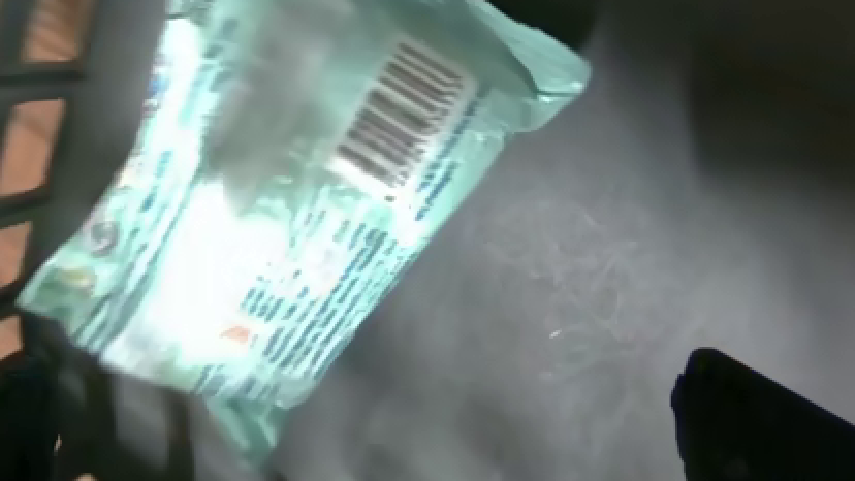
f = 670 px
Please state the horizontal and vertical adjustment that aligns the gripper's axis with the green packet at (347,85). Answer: Jog 0.1cm left and 3.1cm up.
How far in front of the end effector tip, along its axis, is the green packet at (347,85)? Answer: 4.0cm along the approach axis.
